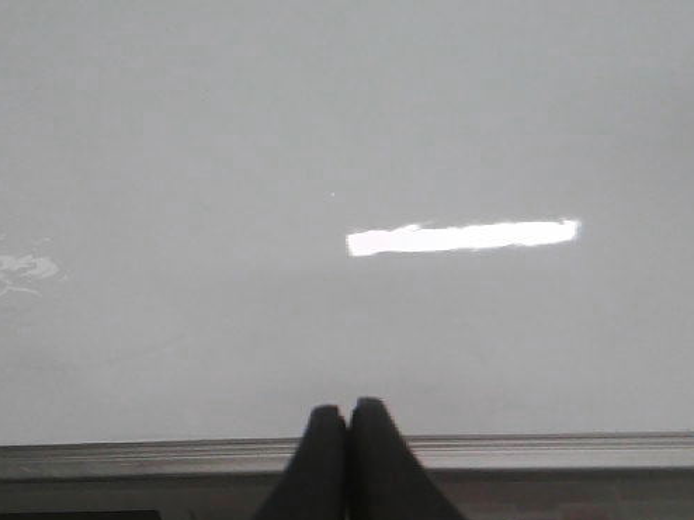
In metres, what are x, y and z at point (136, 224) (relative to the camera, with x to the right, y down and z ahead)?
(-0.113, -0.019, 0.371)

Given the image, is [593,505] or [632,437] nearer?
[632,437]

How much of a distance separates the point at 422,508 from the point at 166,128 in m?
0.32

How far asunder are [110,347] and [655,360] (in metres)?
0.28

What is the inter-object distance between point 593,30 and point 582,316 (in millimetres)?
143

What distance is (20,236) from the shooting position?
37.8cm

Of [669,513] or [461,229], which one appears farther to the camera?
[669,513]

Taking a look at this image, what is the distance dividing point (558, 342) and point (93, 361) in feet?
0.81

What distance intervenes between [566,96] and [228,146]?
0.17 metres

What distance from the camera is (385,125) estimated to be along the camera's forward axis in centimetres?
35.6

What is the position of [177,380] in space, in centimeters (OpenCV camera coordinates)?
(-9.1, 6.5, 37.1)

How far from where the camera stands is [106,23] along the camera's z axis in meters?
0.37

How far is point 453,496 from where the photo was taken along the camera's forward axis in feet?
1.39

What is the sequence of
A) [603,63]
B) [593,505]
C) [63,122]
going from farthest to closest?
[593,505] → [63,122] → [603,63]

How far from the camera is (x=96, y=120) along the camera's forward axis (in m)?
0.37

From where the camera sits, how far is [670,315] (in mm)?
346

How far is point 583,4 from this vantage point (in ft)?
1.12

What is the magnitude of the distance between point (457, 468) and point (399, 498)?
11.31 inches

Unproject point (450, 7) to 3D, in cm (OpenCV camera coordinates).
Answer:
(5.2, -12.7, 34.9)

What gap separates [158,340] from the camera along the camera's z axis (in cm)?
37.1

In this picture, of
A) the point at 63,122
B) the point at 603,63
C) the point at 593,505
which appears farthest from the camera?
the point at 593,505

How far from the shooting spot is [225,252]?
1.202ft
